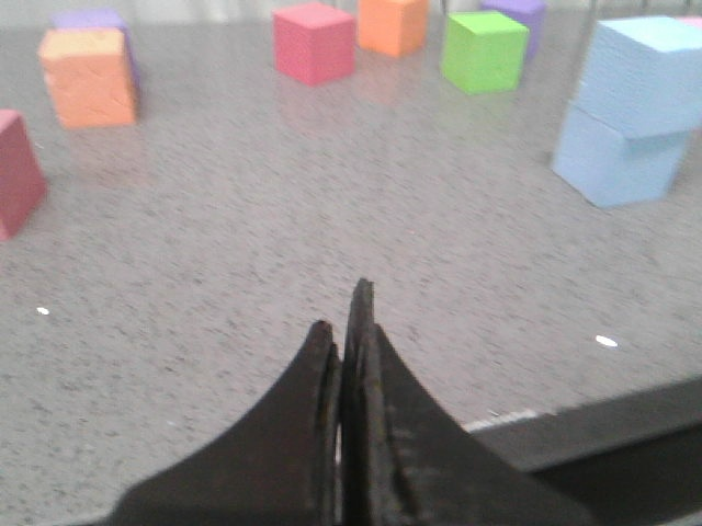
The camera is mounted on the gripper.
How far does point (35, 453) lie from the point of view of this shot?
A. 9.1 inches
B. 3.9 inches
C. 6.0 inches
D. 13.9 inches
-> A
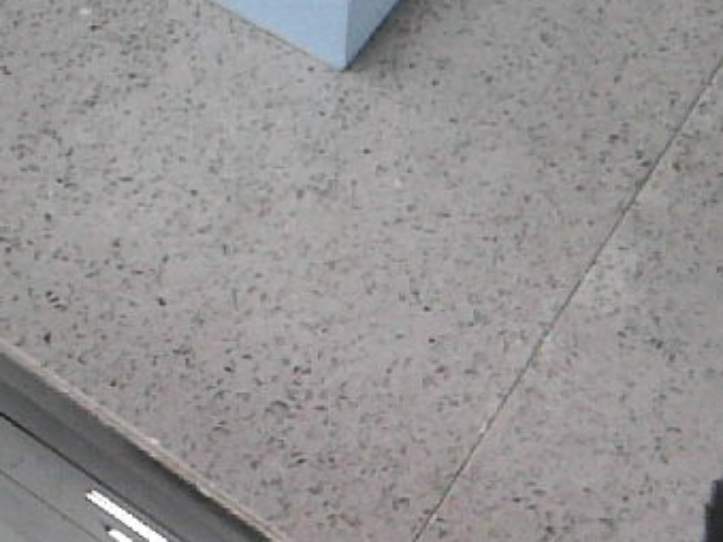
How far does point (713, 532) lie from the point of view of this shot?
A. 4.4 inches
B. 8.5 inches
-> A
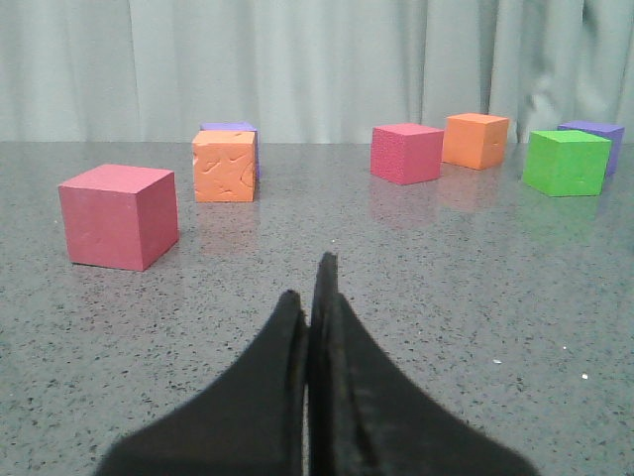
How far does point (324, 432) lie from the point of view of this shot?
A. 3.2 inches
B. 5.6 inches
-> A
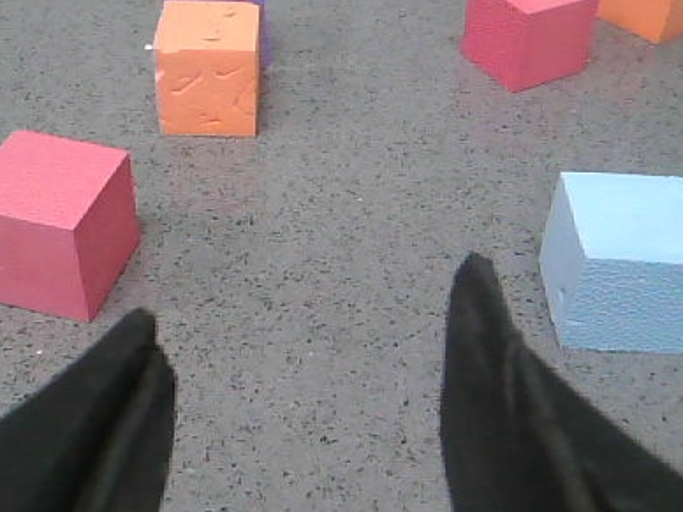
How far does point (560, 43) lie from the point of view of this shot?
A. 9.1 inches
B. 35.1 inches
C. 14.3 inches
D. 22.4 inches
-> D
